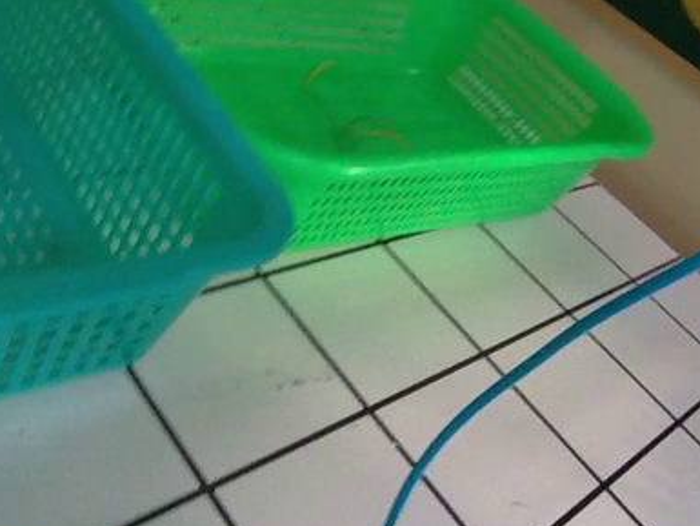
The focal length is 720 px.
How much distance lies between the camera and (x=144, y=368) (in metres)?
0.330

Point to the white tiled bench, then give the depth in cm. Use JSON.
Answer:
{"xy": [300, 370], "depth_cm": 36.6}

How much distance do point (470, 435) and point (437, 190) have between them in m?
0.145

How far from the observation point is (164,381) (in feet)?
1.081

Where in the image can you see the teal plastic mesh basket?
[30, 317]

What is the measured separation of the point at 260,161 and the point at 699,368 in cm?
37.8

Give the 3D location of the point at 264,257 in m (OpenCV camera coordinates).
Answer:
(-0.031, -0.002, 0.260)

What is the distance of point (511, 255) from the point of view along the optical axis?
1.719ft

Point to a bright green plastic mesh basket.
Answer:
(457, 190)

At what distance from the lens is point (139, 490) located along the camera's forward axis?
28.5cm

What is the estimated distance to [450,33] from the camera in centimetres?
65.2

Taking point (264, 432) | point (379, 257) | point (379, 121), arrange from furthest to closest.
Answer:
1. point (379, 121)
2. point (379, 257)
3. point (264, 432)

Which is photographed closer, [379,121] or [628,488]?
[628,488]

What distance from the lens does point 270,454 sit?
12.71 inches

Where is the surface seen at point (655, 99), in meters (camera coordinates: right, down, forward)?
(0.287, -0.153, 0.693)

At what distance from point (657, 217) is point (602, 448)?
1.191ft

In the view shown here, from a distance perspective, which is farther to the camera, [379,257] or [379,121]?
[379,121]

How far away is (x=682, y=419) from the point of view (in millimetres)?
461

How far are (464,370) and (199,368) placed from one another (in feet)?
0.516

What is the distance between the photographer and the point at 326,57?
606mm

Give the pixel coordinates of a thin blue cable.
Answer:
[539,359]
